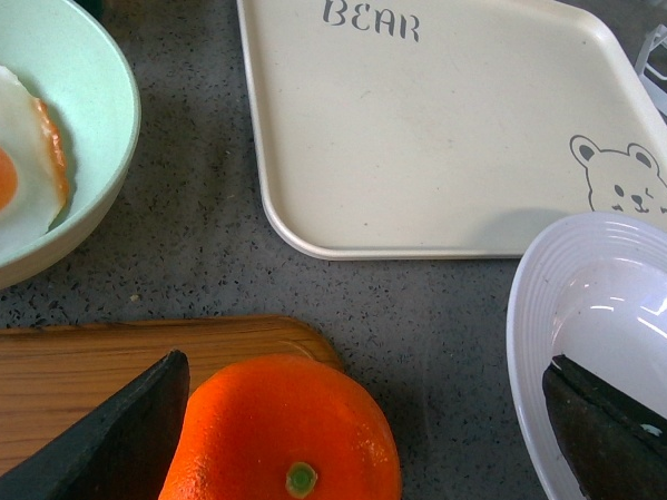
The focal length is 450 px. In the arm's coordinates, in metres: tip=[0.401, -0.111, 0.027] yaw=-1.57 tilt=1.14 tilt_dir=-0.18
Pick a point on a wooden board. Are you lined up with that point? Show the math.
Wooden board: at (37, 379)
Where the gripper would land if lowered vertically: (319, 399)
Gap right in the image ≈ -0.079 m
Gap up in the image ≈ 0.012 m
Image right, in the arm's axes = (cos(yaw), sin(yaw)) = (cos(-1.57), sin(-1.57)) = (0.001, -1.000)
Image up, in the arm's axes = (-sin(yaw), cos(yaw)) = (1.000, 0.001)
Move = gap right · image right + gap up · image up = -0.079 · (0.001, -1.000) + 0.012 · (1.000, 0.001) = (0.012, 0.079) m
New position = tip + move = (0.401, -0.111) + (0.012, 0.079) = (0.413, -0.032) m
Length of the move = √(0.012² + 0.079²) = 0.080 m
Lined up (within 0.02 m)? 0.080 ≥ 0.02, so no
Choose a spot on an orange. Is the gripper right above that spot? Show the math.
Orange: at (286, 450)
Where the gripper would land if lowered vertically: (319, 399)
Gap right in the image ≈ -0.009 m
Gap up in the image ≈ -0.014 m
Image right, in the arm's axes = (cos(yaw), sin(yaw)) = (cos(-1.57), sin(-1.57)) = (0.001, -1.000)
Image up, in the arm's axes = (-sin(yaw), cos(yaw)) = (1.000, 0.001)
Move = gap right · image right + gap up · image up = -0.009 · (0.001, -1.000) + (-0.014) · (1.000, 0.001) = (-0.014, 0.009) m
New position = tip + move = (0.401, -0.111) + (-0.014, 0.009) = (0.387, -0.102) m
Length of the move = √((-0.014)² + 0.009²) = 0.017 m
Lined up (within 0.02 m)? 0.017 < 0.02, so yes
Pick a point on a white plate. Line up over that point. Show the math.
White plate: at (596, 292)
Where the gripper would land if lowered vertically: (319, 399)
Gap right in the image ≈ 0.184 m
Gap up in the image ≈ 0.096 m
Image right, in the arm's axes = (cos(yaw), sin(yaw)) = (cos(-1.57), sin(-1.57)) = (0.001, -1.000)
Image up, in the arm's axes = (-sin(yaw), cos(yaw)) = (1.000, 0.001)
Move = gap right · image right + gap up · image up = 0.184 · (0.001, -1.000) + 0.096 · (1.000, 0.001) = (0.096, -0.184) m
New position = tip + move = (0.401, -0.111) + (0.096, -0.184) = (0.497, -0.295) m
Length of the move = √(0.096² + (-0.184)²) = 0.208 m
Lined up to begin with (within 0.02 m)? 0.208 ≥ 0.02, so no
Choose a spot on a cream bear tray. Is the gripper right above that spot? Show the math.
Cream bear tray: at (428, 128)
Where the gripper would land if lowered vertically: (319, 399)
Gap right in the image ≈ 0.086 m
Gap up in the image ≈ 0.197 m
Image right, in the arm's axes = (cos(yaw), sin(yaw)) = (cos(-1.57), sin(-1.57)) = (0.001, -1.000)
Image up, in the arm's axes = (-sin(yaw), cos(yaw)) = (1.000, 0.001)
Move = gap right · image right + gap up · image up = 0.086 · (0.001, -1.000) + 0.197 · (1.000, 0.001) = (0.197, -0.086) m
New position = tip + move = (0.401, -0.111) + (0.197, -0.086) = (0.598, -0.197) m
Length of the move = √(0.197² + (-0.086)²) = 0.215 m
Lined up (within 0.02 m)? 0.215 ≥ 0.02, so no
